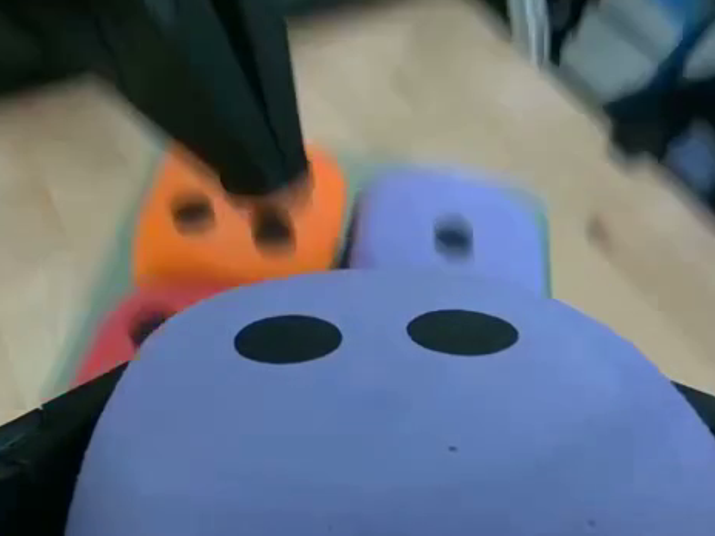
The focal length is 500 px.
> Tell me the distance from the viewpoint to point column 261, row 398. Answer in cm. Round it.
About 6 cm from the camera.
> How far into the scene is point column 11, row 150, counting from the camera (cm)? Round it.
Point column 11, row 150 sits about 27 cm away.
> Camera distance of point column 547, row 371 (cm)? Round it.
Estimated at 7 cm.
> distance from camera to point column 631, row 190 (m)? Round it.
It's roughly 0.35 m from the lens.
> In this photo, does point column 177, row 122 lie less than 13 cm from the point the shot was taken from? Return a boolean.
true
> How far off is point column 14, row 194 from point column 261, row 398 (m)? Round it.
Straight line: 0.27 m.
